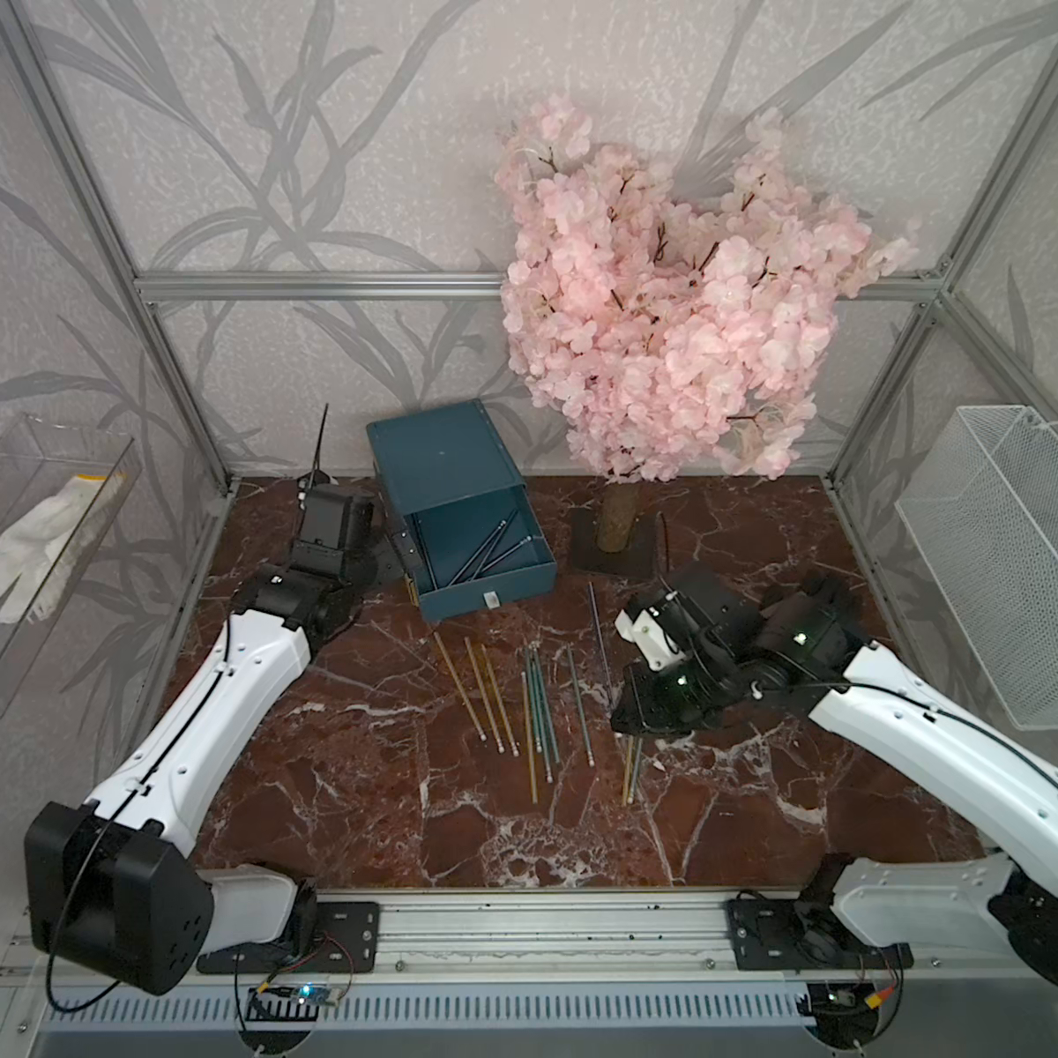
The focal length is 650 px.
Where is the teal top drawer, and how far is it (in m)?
(488, 552), 0.913 m
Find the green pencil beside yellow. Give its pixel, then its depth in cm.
(635, 786), 86.3 cm
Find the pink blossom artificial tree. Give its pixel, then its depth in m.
(662, 334), 0.635 m
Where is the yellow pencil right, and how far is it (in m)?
(632, 745), 0.899 m
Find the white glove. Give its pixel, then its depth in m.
(34, 562), 0.685 m
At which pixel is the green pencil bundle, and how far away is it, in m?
(540, 699), 0.937 m
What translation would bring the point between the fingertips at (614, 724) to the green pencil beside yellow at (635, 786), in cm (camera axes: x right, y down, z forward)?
5.3, 12.8, 15.4
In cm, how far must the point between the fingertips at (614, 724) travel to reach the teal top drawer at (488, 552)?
30.7
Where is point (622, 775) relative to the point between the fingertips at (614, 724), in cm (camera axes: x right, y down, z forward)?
3.8, 11.7, 16.3
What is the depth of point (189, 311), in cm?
100.8
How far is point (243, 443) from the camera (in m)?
1.222
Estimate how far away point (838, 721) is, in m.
0.470
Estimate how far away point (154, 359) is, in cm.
103.3
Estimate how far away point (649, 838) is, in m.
0.824
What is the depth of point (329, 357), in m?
1.080
